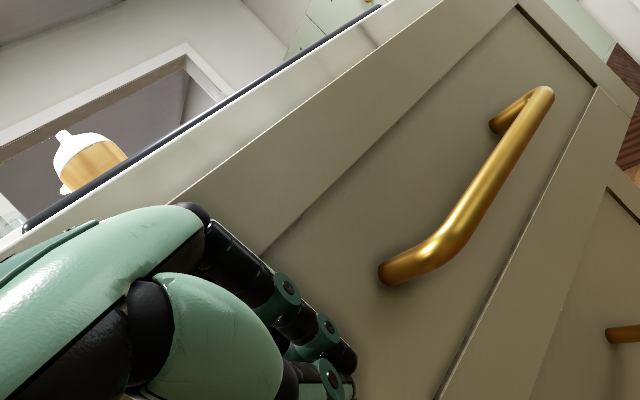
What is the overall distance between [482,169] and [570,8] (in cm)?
199.3

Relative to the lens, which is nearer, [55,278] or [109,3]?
[55,278]

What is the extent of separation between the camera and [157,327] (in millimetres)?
71

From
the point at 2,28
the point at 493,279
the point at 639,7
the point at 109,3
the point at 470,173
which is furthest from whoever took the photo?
the point at 109,3

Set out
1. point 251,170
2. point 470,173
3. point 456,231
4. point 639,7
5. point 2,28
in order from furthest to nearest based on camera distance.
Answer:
point 2,28
point 639,7
point 470,173
point 251,170
point 456,231

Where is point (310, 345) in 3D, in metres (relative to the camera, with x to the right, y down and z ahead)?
(-0.003, 0.049, 0.136)

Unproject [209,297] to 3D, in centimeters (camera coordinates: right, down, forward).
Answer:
(-2.2, 1.9, 8.0)

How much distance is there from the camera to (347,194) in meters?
0.198

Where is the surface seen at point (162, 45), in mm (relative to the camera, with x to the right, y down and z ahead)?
(-1008, -989, 2593)

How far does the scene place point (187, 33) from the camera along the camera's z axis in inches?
106.59

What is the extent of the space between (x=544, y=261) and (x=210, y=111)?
236 mm

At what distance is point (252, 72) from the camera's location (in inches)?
110.20

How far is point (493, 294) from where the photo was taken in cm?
20.5

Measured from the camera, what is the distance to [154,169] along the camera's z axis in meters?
0.195

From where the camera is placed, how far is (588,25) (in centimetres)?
172.4

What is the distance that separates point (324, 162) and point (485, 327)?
0.364 feet

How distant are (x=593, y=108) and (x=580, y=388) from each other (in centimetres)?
21.0

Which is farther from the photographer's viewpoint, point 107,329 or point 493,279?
point 493,279

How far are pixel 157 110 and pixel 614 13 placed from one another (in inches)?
147.94

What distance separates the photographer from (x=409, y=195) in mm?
214

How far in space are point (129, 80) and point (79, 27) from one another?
44.5 cm

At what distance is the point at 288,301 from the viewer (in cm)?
12.8

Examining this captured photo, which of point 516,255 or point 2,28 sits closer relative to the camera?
point 516,255
